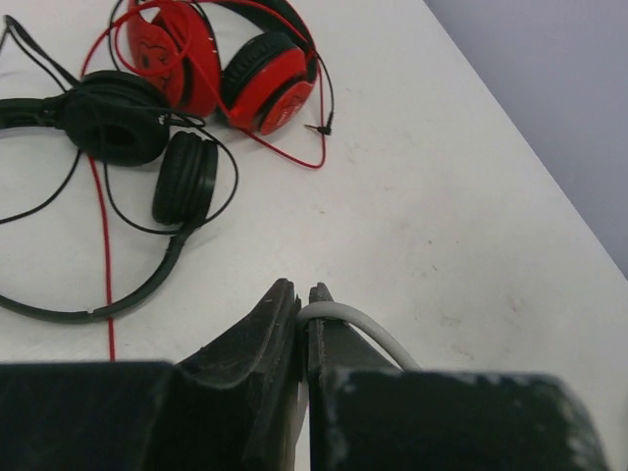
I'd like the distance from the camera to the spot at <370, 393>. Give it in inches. 1.3in
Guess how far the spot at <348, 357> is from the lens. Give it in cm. 8.0cm
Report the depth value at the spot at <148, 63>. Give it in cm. 31.6cm
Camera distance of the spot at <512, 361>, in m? 0.446m
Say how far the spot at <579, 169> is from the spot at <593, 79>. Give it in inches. 5.3in
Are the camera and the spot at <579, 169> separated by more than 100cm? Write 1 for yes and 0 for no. 0
